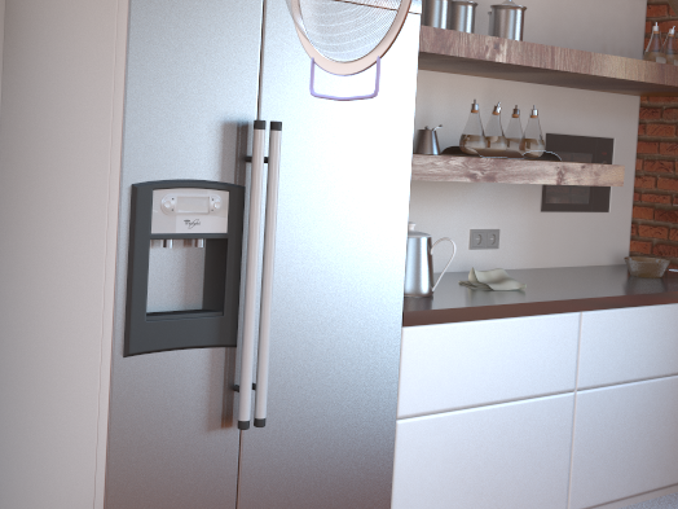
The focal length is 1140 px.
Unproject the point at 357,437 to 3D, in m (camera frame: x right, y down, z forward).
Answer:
(0.06, 0.52, 3.29)

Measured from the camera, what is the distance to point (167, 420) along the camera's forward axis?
2.90 m

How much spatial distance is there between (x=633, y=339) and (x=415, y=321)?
1.07 metres

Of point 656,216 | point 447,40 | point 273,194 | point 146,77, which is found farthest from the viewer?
point 656,216

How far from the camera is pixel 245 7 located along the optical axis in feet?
9.50

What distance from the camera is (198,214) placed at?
2876 mm

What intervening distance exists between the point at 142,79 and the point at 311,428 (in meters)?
1.06

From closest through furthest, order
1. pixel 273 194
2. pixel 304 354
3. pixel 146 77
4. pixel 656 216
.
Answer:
pixel 146 77 < pixel 273 194 < pixel 304 354 < pixel 656 216

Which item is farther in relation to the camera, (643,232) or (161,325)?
(643,232)

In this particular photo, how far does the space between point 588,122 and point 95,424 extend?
2765mm

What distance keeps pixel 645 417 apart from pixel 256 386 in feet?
5.83

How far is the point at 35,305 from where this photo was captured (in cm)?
313

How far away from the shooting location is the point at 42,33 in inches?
121

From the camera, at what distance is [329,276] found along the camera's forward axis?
3.16 meters

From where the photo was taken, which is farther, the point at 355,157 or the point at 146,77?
the point at 355,157

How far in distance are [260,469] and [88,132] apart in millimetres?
986

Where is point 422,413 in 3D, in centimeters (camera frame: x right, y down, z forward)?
(25, 48, 345)

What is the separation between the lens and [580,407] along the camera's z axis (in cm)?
390

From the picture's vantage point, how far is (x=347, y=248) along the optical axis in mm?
3188

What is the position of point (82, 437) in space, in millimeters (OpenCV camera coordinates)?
(-627, 447, 2918)

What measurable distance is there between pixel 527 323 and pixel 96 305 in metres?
1.47

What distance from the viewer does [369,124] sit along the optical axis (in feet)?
10.4

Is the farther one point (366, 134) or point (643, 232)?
point (643, 232)
